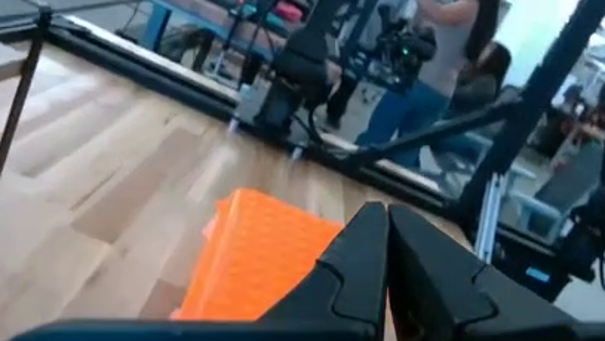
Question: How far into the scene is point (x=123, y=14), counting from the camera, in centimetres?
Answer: 345.1 cm

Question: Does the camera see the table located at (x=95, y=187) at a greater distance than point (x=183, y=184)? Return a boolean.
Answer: False

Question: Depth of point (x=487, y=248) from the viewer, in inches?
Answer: 29.0 in

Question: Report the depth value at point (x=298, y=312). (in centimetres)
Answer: 6.2 cm

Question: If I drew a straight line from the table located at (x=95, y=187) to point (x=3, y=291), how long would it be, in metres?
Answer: 0.155 m

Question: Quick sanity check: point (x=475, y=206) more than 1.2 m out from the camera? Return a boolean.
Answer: False

